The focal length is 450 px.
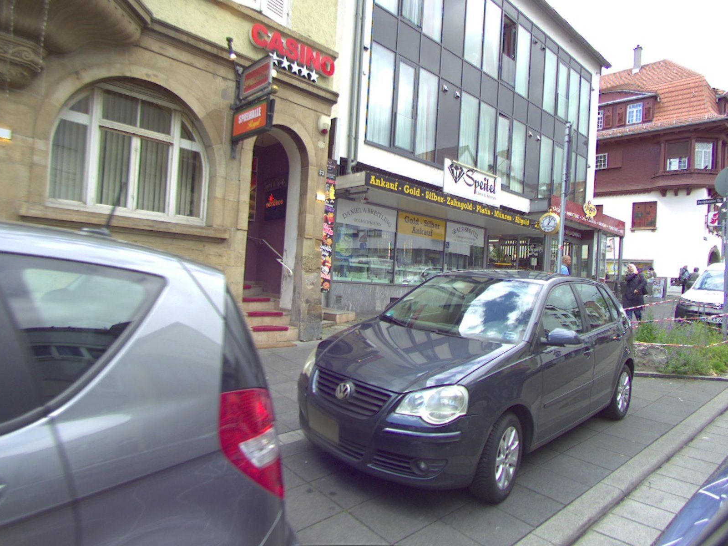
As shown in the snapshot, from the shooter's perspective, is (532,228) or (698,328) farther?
(532,228)

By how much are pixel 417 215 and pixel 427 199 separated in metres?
1.89

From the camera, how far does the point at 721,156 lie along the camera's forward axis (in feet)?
84.0

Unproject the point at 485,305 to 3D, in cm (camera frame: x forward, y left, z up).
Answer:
(498, -133, -34)

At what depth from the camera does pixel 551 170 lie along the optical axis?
59.8 feet

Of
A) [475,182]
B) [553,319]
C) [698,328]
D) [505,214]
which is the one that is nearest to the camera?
[553,319]

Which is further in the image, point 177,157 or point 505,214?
point 505,214

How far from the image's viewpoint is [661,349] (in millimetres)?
6760

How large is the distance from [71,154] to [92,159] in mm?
516

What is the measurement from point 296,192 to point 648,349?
5944 mm

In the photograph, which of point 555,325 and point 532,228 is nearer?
point 555,325

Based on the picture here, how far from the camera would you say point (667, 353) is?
6.51m

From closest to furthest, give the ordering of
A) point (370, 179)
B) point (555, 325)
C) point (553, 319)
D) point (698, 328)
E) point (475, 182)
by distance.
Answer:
point (555, 325), point (553, 319), point (698, 328), point (370, 179), point (475, 182)

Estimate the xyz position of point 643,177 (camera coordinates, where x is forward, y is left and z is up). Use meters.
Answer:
(27.63, -16.80, 5.56)

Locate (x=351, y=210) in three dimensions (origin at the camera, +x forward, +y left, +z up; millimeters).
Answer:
(12107, 323, 1610)

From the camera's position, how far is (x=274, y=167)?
340 inches

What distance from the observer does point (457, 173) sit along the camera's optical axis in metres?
13.2

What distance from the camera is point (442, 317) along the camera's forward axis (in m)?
5.01

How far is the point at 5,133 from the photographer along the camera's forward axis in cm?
479

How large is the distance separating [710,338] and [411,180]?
800 cm

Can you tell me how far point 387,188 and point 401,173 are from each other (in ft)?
6.12

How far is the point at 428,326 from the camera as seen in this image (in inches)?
190

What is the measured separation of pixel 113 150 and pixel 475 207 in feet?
32.8
